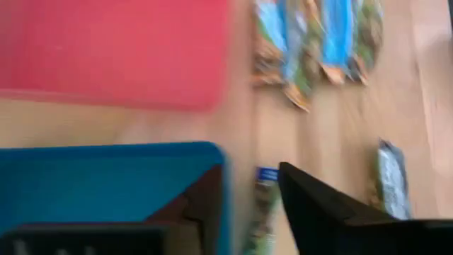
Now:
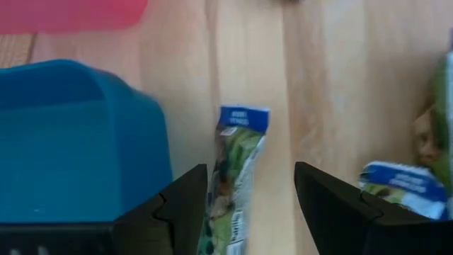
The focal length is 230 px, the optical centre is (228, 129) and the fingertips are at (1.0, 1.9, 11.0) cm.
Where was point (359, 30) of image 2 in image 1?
[336, 130]
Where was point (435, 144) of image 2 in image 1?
[377, 196]
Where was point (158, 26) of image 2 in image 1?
[220, 115]
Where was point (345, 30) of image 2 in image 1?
[329, 130]
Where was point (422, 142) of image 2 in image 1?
[372, 196]
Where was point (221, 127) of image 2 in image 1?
[259, 180]
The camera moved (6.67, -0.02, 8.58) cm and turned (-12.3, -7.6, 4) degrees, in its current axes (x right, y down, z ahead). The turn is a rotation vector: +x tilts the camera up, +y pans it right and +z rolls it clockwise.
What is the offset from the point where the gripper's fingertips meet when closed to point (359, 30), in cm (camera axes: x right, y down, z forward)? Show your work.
Same point in image 1: (336, 130)
Lens distortion: small
With the camera's turn undone = (336, 130) rotated by (12.3, 7.6, -4) degrees = (378, 68)
Shift in y = 68 - 30 = 38 px
Pixels from centre = 68 - 129 = -61 px
Depth = (focal length * move down - pixels from centre * move ahead) / shift = (230 * (-0.02) - (-61) * 8.58) / 38 = (-4.6 - (-523.38)) / 38 = 518.78 / 38 = 13.7 cm
Right of the camera = (x - centre x) * depth / focal length = (359 - 228) * 13.7 / 230 = 7.8 cm
Down from the camera = (y - centre y) * depth / focal length = (30 - 129) * 13.7 / 230 = -5.9 cm
Offset = (right, down, depth) - fingertips = (7.8, -5.9, 13.7) - (1.0, 1.9, 11.0) = (6.8, -7.8, 2.7) cm
Between the fingers? no
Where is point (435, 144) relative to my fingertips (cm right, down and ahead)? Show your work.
Same point in image 1: (377, 196)
Lens distortion: small, but there's too little parallax to triangulate reliably
Depth by eye ~ 11.5 cm
Right of the camera ~ 10.5 cm
Down from the camera ~ 0.7 cm
Offset = (right, down, depth) - fingertips = (10.5, 0.7, 11.5) - (1.0, 1.9, 11.0) = (9.5, -1.2, 0.5) cm
Between the fingers? no
